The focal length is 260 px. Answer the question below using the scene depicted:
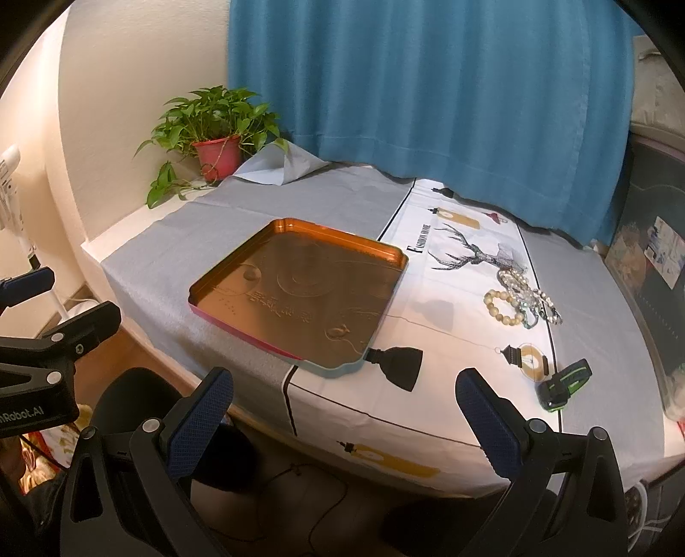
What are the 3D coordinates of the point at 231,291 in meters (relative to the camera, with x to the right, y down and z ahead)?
(-0.155, 0.003, 0.344)

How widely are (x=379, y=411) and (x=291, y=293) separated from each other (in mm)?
192

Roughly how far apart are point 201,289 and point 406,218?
0.425 metres

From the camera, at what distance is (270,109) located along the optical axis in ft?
2.212

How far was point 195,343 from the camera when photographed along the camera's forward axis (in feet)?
0.954

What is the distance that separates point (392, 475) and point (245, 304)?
12.41 inches

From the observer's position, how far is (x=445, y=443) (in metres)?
0.210

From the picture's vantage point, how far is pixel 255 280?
363 mm

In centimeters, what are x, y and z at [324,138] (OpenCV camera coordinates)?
(-5.7, -44.8, 68.8)

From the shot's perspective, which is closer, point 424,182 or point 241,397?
point 241,397

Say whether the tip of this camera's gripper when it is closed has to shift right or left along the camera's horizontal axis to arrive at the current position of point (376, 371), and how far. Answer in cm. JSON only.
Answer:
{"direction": "right", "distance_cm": 3.3}

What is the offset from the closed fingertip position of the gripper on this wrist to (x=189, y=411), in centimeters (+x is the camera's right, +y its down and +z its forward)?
(-5.4, 0.5, -5.7)

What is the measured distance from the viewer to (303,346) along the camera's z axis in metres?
0.285

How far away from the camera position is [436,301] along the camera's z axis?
1.153 feet

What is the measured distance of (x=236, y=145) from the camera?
610 millimetres

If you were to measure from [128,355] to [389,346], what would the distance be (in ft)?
3.396

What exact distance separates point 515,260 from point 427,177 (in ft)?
1.269

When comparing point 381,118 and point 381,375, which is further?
point 381,118

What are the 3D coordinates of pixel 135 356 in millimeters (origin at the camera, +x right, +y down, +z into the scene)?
(-805, 258, 766)

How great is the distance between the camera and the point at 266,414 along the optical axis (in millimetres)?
335

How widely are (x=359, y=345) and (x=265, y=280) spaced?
0.167m

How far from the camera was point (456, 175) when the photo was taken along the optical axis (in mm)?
627

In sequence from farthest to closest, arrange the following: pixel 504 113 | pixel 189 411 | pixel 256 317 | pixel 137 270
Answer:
pixel 504 113, pixel 137 270, pixel 256 317, pixel 189 411

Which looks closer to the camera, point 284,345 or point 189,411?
point 189,411

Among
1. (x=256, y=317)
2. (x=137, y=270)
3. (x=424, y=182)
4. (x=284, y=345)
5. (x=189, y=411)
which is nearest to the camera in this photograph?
(x=189, y=411)

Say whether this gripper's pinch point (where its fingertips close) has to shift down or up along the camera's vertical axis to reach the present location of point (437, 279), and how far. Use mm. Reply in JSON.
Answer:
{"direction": "up", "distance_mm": 53}

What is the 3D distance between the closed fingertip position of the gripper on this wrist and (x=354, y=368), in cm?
14.5
